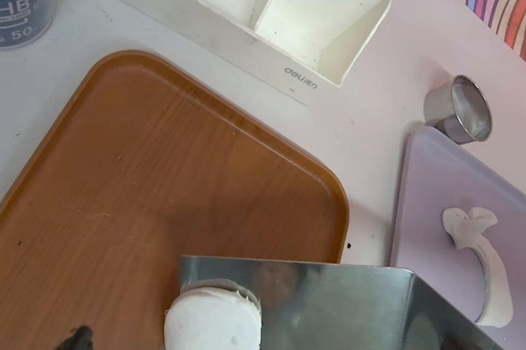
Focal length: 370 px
Prompt: Supposing the image were spun a quarter turn four times, would the round white dumpling wrapper lie to the right or left of the dough?
Response: left

Prompt: If the round white dumpling wrapper is tapped gently on its left side as the camera sees it, so it shifts a bit, are the dough and the round white dumpling wrapper closer together or further apart afterwards?
Response: closer together

Prompt: Would it be a mistake to say the round white dumpling wrapper is farther from the camera than the dough?
Response: yes

Prompt: Is `depth(the dough) - depth(the round white dumpling wrapper)` positive or negative?
Response: positive

